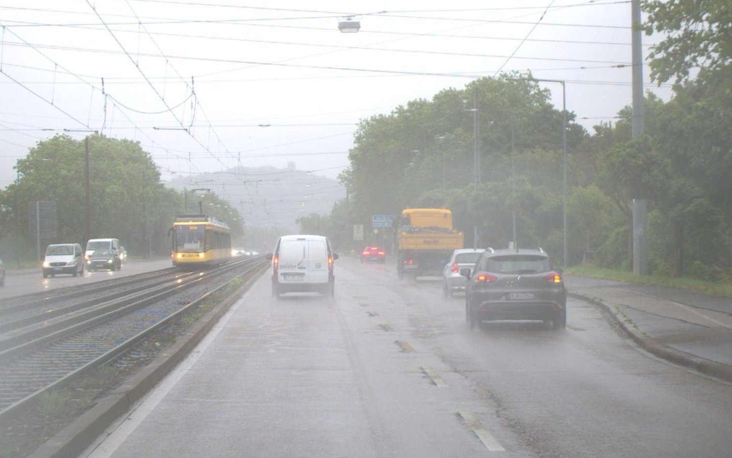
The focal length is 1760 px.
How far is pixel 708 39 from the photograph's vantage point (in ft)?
83.4

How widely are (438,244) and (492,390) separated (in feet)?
164

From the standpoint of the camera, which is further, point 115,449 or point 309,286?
point 309,286

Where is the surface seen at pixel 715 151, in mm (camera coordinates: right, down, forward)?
(8801, -1931, 44397)

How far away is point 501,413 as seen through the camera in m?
17.2

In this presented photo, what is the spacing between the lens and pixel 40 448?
47.2 feet

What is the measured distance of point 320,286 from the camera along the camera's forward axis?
4792 cm

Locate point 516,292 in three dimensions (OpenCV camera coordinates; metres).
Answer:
(2.61, 1.09, 30.43)

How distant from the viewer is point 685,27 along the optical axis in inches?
1003

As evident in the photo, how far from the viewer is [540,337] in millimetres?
30501

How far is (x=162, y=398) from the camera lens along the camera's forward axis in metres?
18.1

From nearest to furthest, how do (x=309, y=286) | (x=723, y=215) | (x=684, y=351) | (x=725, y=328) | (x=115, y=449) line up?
(x=115, y=449) < (x=684, y=351) < (x=725, y=328) < (x=309, y=286) < (x=723, y=215)

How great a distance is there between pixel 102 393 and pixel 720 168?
2733 cm

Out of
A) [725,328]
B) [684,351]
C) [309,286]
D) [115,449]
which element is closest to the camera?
[115,449]

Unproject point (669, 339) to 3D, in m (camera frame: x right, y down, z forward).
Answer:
(5.05, 1.82, 29.26)

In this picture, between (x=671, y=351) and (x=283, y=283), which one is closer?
(x=671, y=351)

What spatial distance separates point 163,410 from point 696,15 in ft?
39.0

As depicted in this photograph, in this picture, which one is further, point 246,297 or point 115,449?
point 246,297

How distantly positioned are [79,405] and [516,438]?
5.75 m

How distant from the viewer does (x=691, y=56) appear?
2549 cm

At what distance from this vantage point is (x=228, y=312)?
150ft

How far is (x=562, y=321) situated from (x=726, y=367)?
8.17 m

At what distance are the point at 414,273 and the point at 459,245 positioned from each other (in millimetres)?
2187
